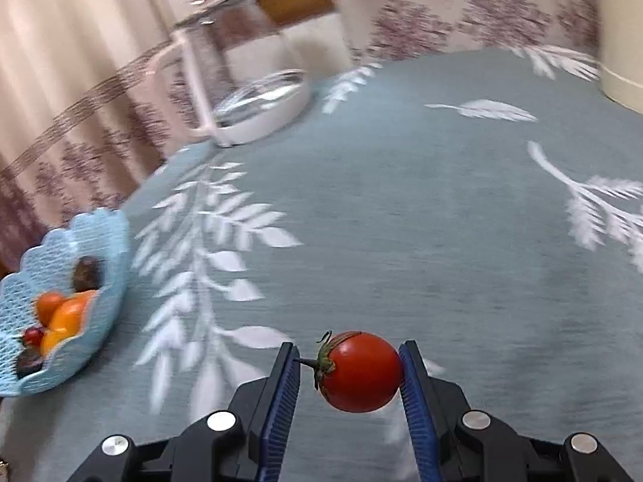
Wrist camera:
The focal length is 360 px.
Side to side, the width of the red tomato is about 3 centimetres.
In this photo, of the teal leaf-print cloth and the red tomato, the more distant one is the teal leaf-print cloth.
